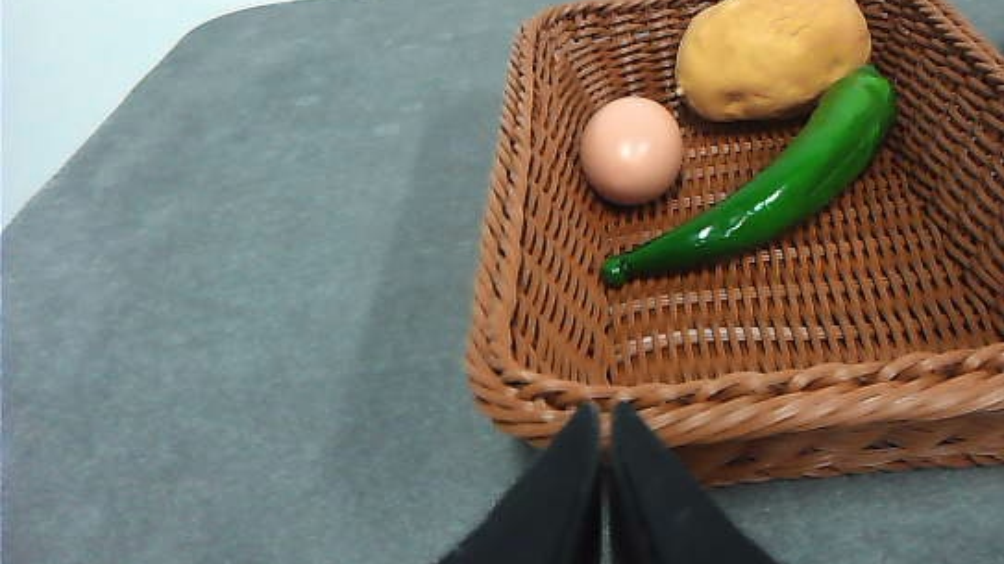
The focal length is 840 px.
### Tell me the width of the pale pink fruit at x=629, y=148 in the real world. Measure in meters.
0.041 m.

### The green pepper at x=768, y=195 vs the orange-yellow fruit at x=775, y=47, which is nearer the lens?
The green pepper.

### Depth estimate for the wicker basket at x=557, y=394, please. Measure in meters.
0.203 m.

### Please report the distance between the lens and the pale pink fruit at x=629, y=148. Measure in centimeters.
33.7 cm.

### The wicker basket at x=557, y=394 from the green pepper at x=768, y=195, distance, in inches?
5.7 in.

